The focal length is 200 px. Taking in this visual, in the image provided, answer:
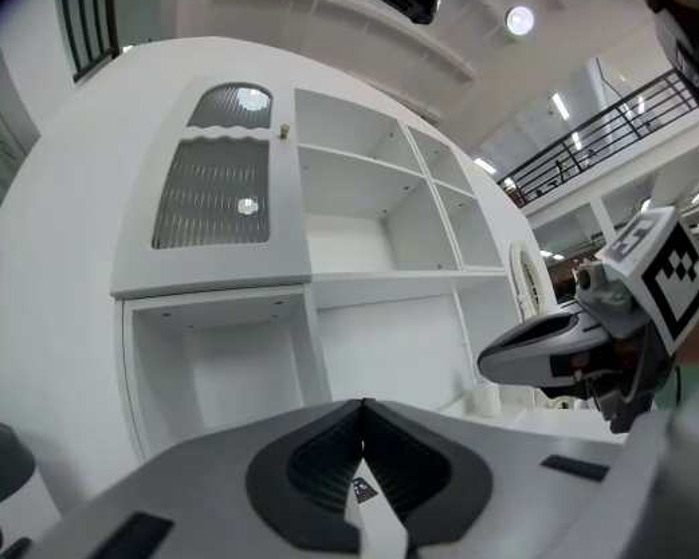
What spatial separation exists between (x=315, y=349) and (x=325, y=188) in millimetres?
452

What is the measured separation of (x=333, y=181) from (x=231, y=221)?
13.14 inches

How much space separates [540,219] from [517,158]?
9.063ft

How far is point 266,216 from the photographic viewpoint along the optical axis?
315mm

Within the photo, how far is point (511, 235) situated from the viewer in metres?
1.419

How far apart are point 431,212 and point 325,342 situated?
0.487 meters

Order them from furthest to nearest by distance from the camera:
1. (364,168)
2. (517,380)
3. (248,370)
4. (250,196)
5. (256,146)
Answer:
(364,168) > (248,370) > (256,146) > (250,196) > (517,380)

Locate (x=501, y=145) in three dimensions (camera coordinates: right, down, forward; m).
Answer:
(3.754, -3.528, 3.943)

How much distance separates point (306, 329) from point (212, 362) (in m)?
0.299

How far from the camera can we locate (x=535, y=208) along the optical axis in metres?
2.876

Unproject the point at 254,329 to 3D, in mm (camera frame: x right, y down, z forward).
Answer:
(-240, 121, 474)

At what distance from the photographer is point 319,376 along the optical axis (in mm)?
278

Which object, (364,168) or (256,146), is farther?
(364,168)

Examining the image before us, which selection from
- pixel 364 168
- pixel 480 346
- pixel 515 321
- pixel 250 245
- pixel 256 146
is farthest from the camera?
pixel 480 346

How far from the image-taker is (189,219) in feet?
0.872

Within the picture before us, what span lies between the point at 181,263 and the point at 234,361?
29.5cm

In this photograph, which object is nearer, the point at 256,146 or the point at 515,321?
the point at 256,146

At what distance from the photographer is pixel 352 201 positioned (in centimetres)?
63.6

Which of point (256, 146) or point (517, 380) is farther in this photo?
point (256, 146)

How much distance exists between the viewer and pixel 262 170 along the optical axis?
342 mm

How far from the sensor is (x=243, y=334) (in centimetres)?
46.0

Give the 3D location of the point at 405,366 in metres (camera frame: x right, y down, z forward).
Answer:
(0.185, 0.286, 0.613)

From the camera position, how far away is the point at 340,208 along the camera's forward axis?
0.657 metres
